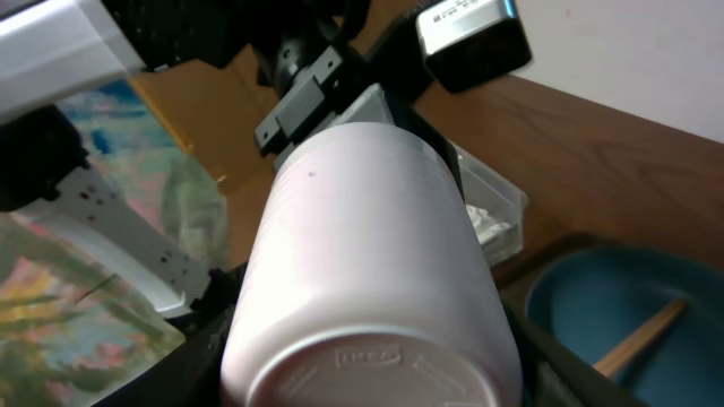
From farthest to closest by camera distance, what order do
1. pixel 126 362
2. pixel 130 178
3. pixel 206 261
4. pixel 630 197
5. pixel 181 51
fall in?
1. pixel 126 362
2. pixel 206 261
3. pixel 130 178
4. pixel 630 197
5. pixel 181 51

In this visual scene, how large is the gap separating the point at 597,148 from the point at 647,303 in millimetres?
308

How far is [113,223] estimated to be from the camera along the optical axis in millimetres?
376

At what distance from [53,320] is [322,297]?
1.342 meters

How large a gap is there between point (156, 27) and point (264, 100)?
0.740 metres

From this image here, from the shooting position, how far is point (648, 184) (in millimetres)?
527

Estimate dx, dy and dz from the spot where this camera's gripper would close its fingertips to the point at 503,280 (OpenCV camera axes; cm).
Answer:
(19.7, 7.3, 40.2)

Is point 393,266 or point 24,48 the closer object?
point 393,266

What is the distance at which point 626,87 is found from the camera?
63.6cm

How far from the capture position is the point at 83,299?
41.01 inches

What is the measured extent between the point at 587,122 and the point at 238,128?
0.784 m

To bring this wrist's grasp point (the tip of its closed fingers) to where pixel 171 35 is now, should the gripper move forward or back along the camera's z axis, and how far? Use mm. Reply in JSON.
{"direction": "forward", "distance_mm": 120}

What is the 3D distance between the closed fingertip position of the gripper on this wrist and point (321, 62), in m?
0.120

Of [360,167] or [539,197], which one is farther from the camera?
[539,197]

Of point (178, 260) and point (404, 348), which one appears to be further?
point (178, 260)

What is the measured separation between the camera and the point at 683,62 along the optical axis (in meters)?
0.529

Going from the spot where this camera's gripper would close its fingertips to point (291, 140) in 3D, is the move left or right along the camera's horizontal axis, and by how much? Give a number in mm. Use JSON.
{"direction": "left", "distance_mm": 31}

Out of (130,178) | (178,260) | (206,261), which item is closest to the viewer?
(178,260)

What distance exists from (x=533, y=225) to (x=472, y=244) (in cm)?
52.0

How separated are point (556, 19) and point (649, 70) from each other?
20.9 centimetres

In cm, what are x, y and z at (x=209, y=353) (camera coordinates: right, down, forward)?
(-2.9, 3.0, 7.1)

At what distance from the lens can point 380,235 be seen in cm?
7.5

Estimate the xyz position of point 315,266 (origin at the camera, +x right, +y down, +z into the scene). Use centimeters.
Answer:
(-0.8, 1.2, 7.0)

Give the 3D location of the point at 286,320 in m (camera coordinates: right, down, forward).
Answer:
(-0.013, 0.021, 0.064)

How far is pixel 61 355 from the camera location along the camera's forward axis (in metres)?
1.101

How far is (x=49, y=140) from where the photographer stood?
33.3 cm

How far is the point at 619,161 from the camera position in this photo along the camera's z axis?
58.2 cm
